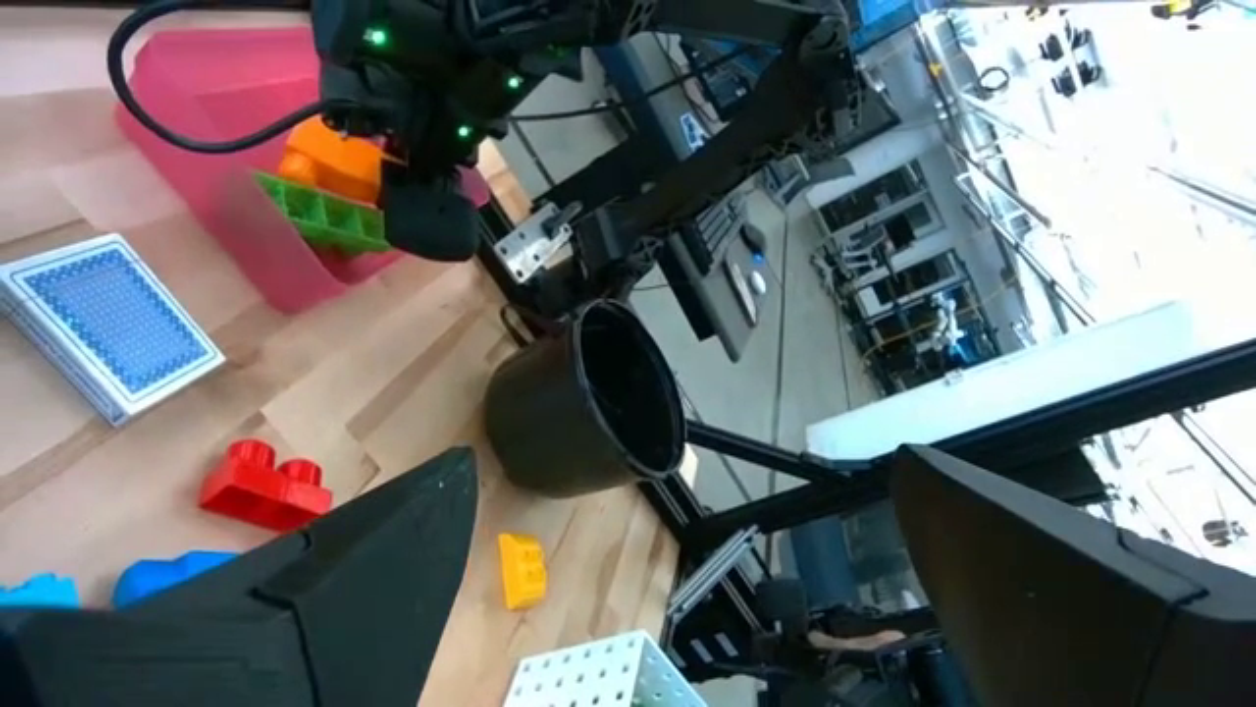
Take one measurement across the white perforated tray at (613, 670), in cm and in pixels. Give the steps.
Real span ≈ 12.7 cm
Opposite edges: (517, 668), (676, 668)
Span in pixels = 676 - 517 = 159 px
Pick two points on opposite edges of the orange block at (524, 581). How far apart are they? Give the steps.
Real span ≈ 5.8 cm
Opposite edges: (519, 536), (528, 606)
Span in pixels = sqrt((528 - 519)^2 + (606 - 536)^2) = 71 px
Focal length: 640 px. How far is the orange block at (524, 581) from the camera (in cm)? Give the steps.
Distance = focal length * real span / span in pixels = 640 * 5.8 / 71 = 52.3 cm
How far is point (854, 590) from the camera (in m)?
2.520
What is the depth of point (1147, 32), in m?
4.069
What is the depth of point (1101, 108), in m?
4.410
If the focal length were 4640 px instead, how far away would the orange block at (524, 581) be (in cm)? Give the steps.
Distance = focal length * real span / span in pixels = 4640 * 5.8 / 71 = 379.0 cm
